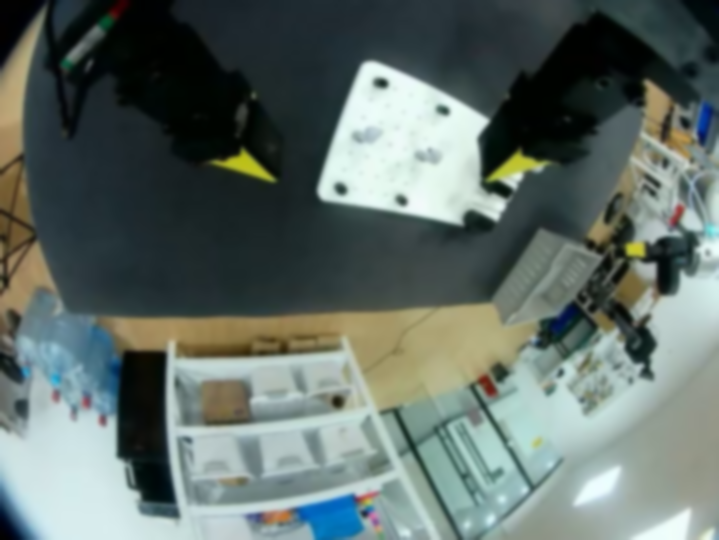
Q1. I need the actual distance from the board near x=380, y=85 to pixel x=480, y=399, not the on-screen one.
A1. 4.65 m.

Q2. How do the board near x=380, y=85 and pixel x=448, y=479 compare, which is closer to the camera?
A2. The board near x=380, y=85.

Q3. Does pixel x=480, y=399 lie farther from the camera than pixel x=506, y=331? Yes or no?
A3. Yes.

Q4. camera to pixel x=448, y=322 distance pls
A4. 2.28 m.

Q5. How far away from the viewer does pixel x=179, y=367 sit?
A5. 1.28 m.

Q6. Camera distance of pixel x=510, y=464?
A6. 3.02 m.

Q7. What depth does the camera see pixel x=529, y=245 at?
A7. 0.51 m.

